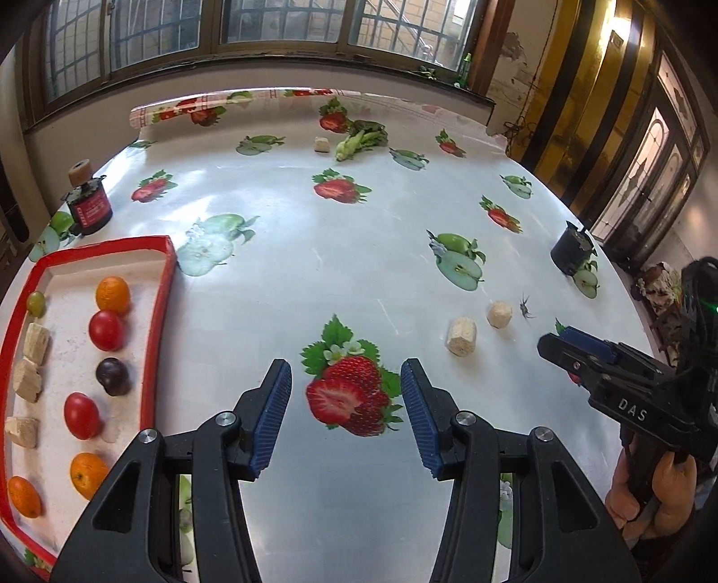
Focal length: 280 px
- What depth would a depth sensor at the camera report for the spot at column 502, row 181 (m)?
- 0.492 m.
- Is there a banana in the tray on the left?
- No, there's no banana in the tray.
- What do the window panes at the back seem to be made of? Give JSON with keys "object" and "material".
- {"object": "window panes", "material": "glass"}
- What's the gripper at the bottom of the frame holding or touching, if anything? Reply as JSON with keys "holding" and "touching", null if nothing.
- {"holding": null, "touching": null}
- From where this photo was taken, how far away is the tablecloth near column 314, row 251 (m)?
- 0.265 m.
